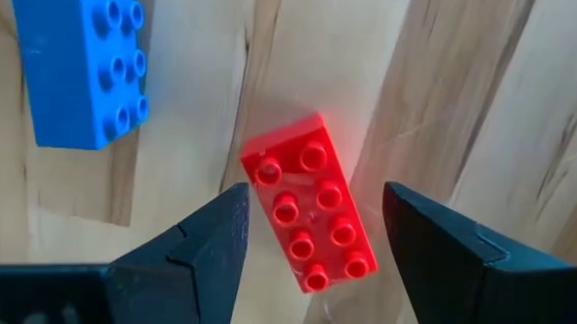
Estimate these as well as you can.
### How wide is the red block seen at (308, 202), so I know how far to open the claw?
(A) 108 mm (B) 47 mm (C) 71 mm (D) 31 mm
(D)

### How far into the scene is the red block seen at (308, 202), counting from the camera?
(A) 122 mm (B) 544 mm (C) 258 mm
(A)

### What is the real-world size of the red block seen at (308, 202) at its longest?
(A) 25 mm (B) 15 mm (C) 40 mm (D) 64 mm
(D)

